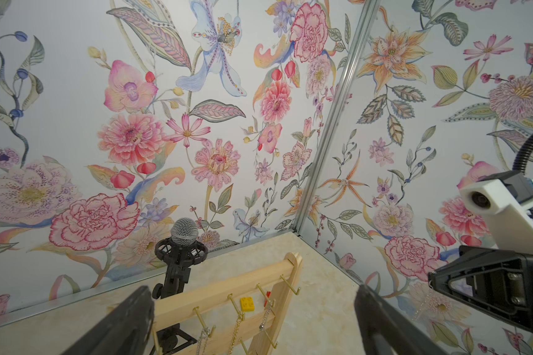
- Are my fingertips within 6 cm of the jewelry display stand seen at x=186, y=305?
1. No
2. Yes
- 1.
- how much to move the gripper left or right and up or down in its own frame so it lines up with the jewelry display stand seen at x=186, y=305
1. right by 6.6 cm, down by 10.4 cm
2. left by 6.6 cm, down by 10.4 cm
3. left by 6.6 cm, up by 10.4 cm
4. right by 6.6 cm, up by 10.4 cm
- 2.
